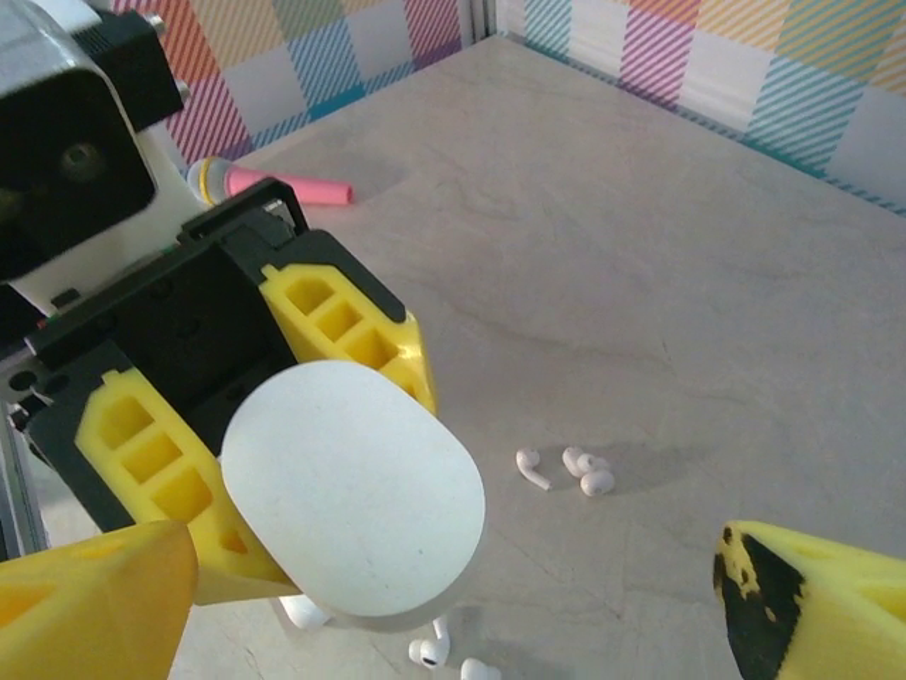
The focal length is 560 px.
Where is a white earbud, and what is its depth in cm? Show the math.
Position in the image: (426, 652)
Edges: (411, 642), (449, 642)
Size in the image = 449 − 411 = 38 px
Actual size ≈ 2.2 cm
Distance from the camera = focal length × actual size / size in the image = 560 × 2.2 / 38 = 32.4 cm
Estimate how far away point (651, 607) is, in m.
0.321
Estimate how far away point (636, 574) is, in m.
0.332
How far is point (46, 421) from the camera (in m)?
0.123
